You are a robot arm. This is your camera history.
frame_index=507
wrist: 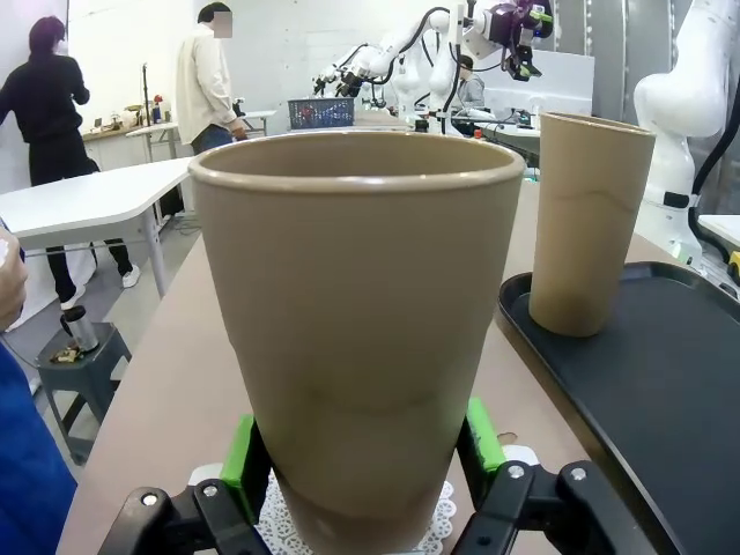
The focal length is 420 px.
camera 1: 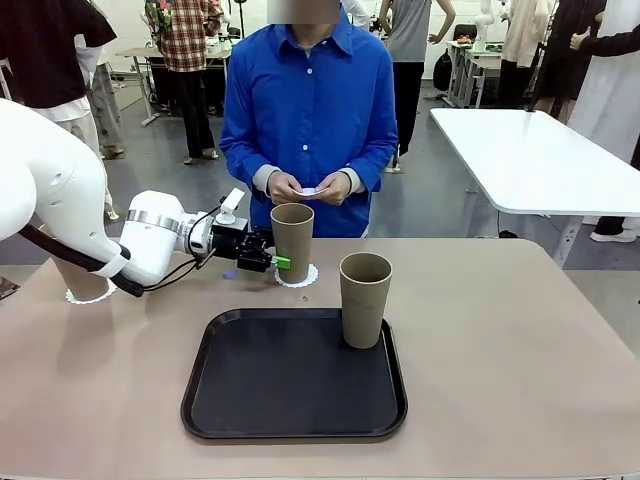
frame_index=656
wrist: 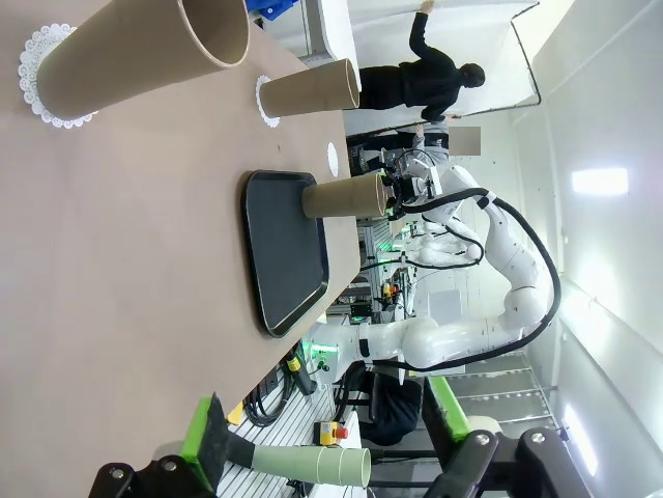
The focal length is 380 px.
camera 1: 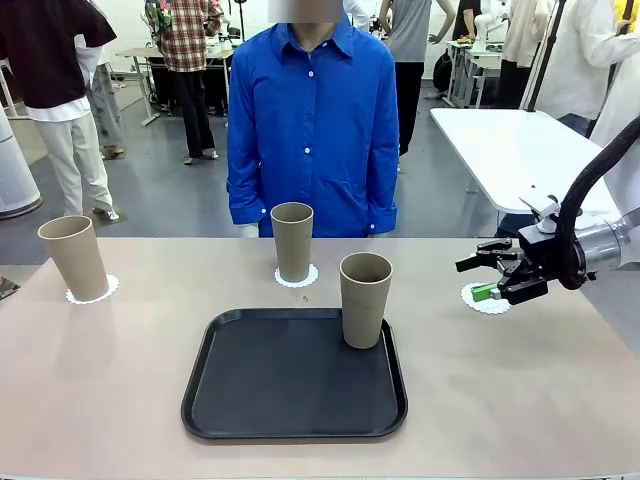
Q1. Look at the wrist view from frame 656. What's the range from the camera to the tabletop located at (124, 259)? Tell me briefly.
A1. It's roughly 0.305 m from the lens.

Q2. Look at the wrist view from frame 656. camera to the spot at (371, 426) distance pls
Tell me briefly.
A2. Somewhere near 3.032 m.

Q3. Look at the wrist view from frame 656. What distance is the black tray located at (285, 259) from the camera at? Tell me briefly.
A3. Around 0.648 m.

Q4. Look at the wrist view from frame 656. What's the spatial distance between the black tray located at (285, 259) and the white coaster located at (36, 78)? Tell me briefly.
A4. Best guess: 0.492 m.

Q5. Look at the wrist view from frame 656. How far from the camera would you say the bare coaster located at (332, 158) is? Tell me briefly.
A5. Estimated at 0.988 m.

